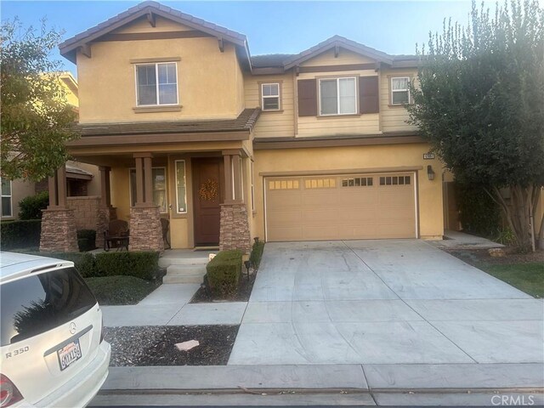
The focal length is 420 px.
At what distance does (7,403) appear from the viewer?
2682mm

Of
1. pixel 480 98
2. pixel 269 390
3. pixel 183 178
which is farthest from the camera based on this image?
pixel 183 178

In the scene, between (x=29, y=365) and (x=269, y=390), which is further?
(x=269, y=390)

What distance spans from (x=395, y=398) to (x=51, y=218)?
978 centimetres

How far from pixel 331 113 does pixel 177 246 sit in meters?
6.59

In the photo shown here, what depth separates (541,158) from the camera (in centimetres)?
898

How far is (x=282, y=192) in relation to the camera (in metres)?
14.1

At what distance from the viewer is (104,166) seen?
43.5 feet

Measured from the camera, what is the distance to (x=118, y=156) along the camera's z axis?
12.1m

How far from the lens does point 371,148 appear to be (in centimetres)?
1377

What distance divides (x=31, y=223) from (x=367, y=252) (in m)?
11.5

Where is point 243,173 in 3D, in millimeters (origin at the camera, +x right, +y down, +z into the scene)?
(-823, -873, 12148)

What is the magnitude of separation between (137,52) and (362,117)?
23.8 ft

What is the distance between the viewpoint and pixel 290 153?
1391 centimetres

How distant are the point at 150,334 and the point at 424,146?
10728 millimetres

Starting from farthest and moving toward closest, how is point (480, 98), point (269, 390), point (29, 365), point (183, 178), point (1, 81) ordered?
1. point (183, 178)
2. point (480, 98)
3. point (1, 81)
4. point (269, 390)
5. point (29, 365)

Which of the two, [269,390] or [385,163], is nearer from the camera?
[269,390]

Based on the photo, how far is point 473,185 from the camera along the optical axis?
38.2 ft

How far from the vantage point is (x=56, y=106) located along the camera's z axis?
6859mm

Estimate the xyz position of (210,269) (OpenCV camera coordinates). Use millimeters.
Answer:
(-1193, 1275, 8133)

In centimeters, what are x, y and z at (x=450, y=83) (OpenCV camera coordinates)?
(427, -288, 1006)

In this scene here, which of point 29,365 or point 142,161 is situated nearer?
point 29,365

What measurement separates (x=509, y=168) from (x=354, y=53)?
644cm
